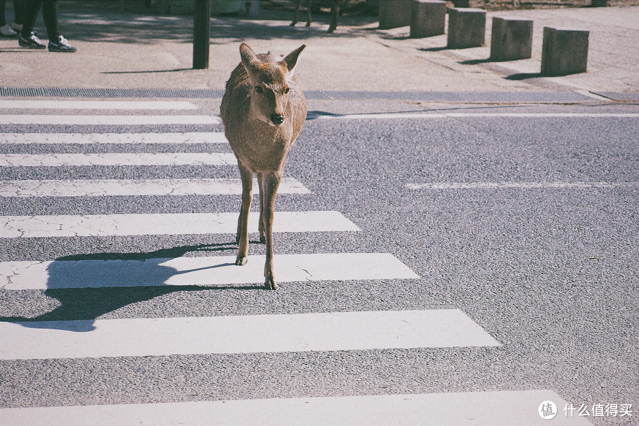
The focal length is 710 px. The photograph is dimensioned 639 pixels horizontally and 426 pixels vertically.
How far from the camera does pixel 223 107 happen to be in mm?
4941

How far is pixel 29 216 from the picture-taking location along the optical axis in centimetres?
549

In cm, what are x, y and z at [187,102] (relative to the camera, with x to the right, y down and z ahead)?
(-174, -146, 945)

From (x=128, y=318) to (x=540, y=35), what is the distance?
563 inches

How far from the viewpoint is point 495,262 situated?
4902 mm

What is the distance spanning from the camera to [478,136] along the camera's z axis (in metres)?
8.25

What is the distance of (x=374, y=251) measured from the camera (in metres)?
5.05

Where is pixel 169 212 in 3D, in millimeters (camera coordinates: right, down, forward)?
(-1196, -2, 5695)

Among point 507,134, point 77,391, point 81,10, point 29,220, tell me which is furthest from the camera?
point 81,10

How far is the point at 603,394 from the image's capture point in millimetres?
3330

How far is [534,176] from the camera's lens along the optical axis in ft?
22.6

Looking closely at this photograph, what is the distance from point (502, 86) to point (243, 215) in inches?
304

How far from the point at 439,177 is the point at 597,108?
14.3 feet

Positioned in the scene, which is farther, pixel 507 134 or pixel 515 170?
pixel 507 134

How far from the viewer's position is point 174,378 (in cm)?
336

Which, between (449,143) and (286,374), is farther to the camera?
(449,143)

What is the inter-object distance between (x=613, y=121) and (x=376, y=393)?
7.16m

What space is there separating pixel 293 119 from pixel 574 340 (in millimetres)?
2170

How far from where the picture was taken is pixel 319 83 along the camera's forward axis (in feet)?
36.1

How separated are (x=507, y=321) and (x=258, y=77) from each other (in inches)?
77.5

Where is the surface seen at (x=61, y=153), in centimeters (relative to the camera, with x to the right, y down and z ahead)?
(-255, -59, 706)

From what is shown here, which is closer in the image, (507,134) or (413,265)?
(413,265)

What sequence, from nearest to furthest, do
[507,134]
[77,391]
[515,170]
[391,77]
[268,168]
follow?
[77,391] < [268,168] < [515,170] < [507,134] < [391,77]
